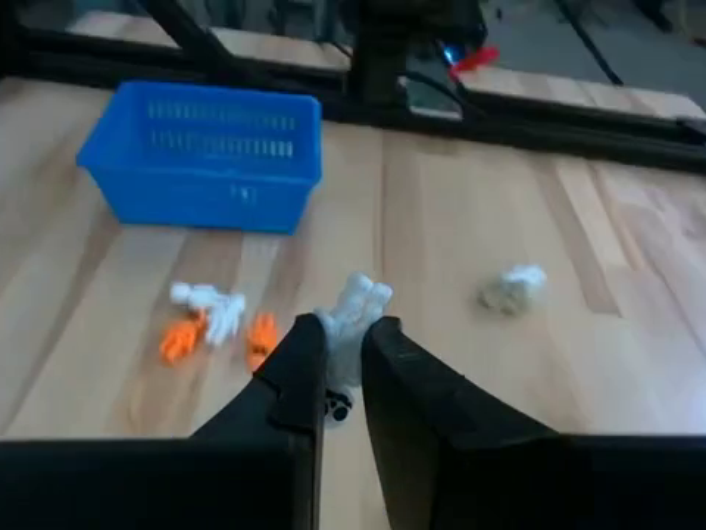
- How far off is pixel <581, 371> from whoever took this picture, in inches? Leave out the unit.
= 11.9
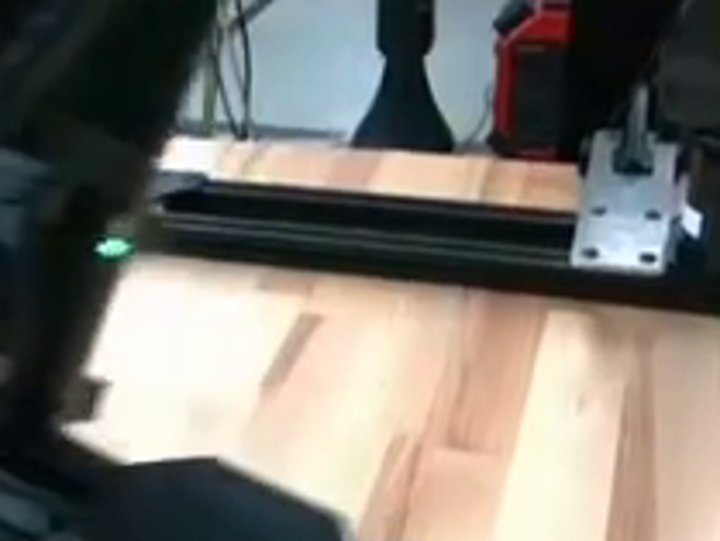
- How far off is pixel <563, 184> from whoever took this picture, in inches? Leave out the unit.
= 29.9
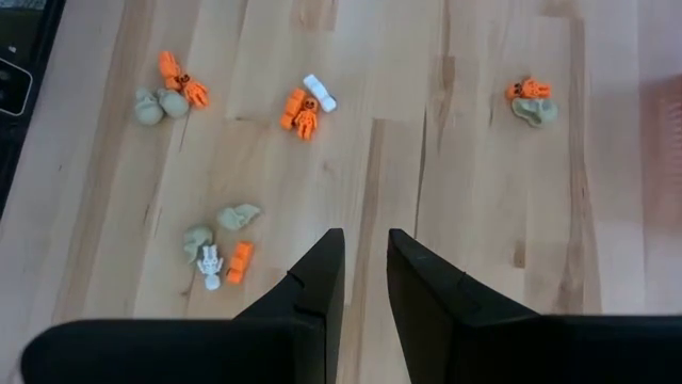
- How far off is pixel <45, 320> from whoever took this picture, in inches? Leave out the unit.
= 11.3
